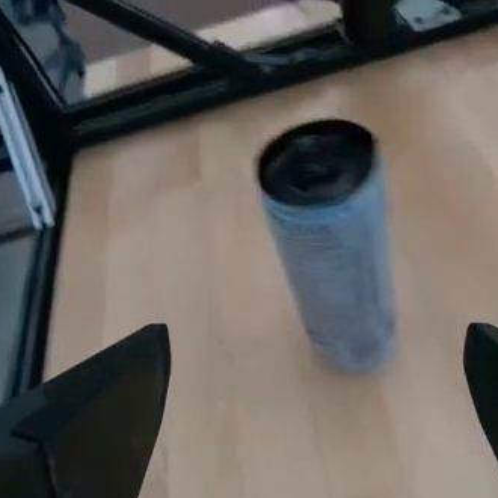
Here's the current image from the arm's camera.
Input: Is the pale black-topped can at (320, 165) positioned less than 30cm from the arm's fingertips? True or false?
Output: True
